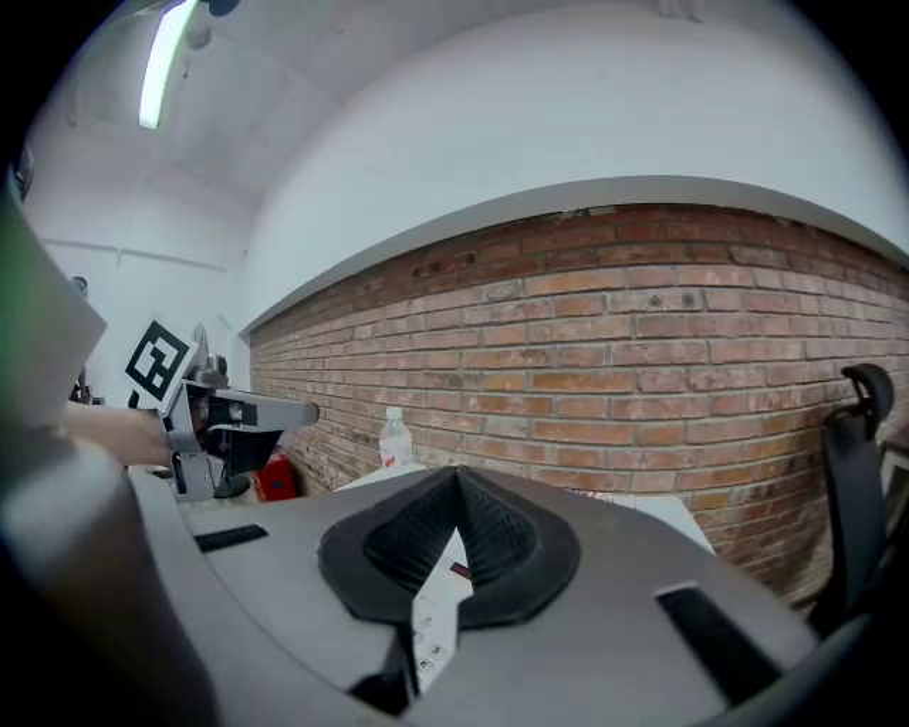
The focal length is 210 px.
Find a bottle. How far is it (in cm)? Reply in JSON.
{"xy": [395, 443], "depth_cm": 41.5}
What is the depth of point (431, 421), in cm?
63.1
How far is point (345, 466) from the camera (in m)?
0.844
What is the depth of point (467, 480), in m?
0.095
